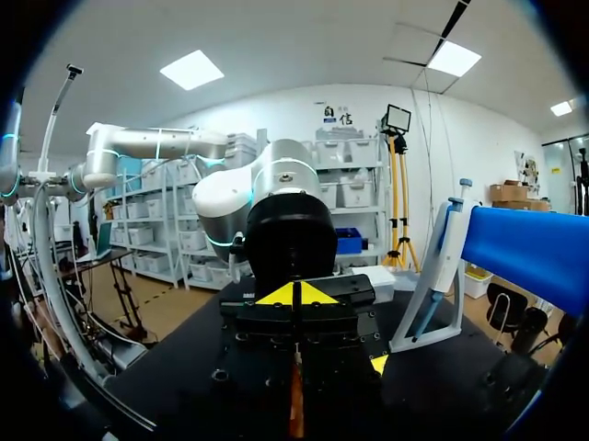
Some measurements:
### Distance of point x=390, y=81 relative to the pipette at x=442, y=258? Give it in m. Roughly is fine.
2.8 meters

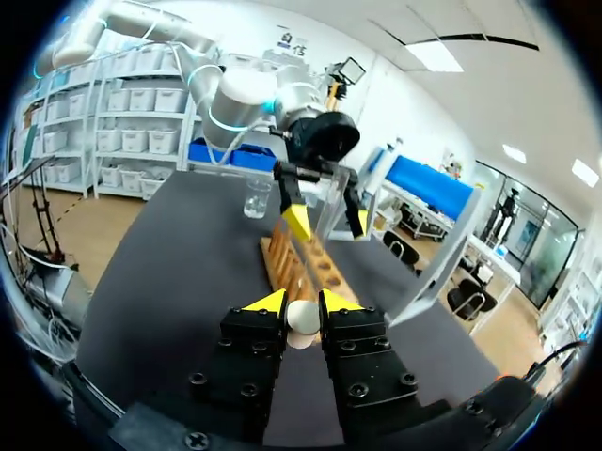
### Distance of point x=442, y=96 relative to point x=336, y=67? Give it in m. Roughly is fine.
2.5 meters

